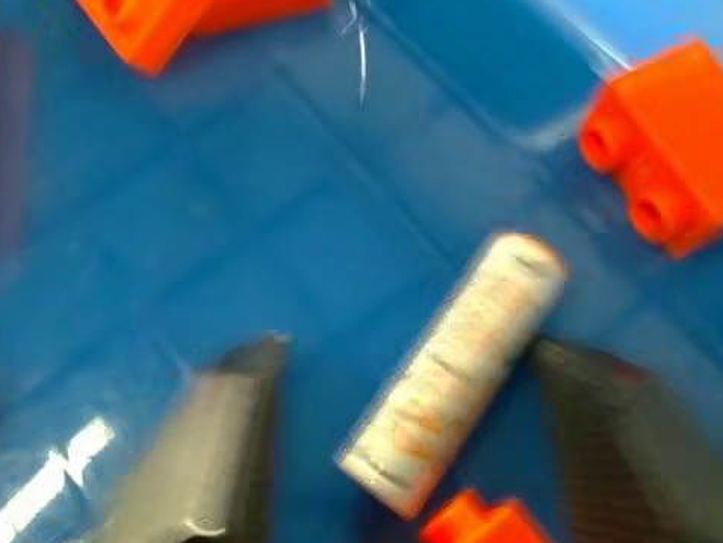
<question>Please tell me the depth of the silver-grey battery @ 449,375 as seen from the camera. Use centimetres. Answer in JSON.</question>
<answer>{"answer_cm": 9.7}</answer>
<question>Please tell me the depth of point 449,111 as seen from the camera. Use centimetres. Answer in JSON.</question>
<answer>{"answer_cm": 12.5}</answer>
<question>Please tell me the depth of point 298,319 as seen from the camera. Use centimetres. Answer in JSON.</question>
<answer>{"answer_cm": 10.9}</answer>
<question>Please tell me the depth of point 168,502 as seen from the camera. Use centimetres. Answer in JSON.</question>
<answer>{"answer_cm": 6.0}</answer>
<question>Please tell me the depth of point 495,129 as seen from the camera. Use centimetres. Answer in JSON.</question>
<answer>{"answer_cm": 12.4}</answer>
<question>Please tell me the depth of point 58,303 as seen from the camera. Use centimetres. Answer in JSON.</question>
<answer>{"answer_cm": 10.7}</answer>
<question>Tell me how far into the scene point 356,99 sits, measured from the camera. Use centimetres. Answer in JSON.</question>
<answer>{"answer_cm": 12.5}</answer>
<question>I need to know: is point 148,97 over 5.1 centimeters from the camera? Answer in JSON.</question>
<answer>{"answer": true}</answer>
